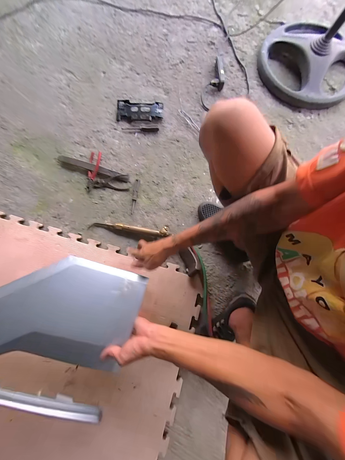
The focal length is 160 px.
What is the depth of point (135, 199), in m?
0.669
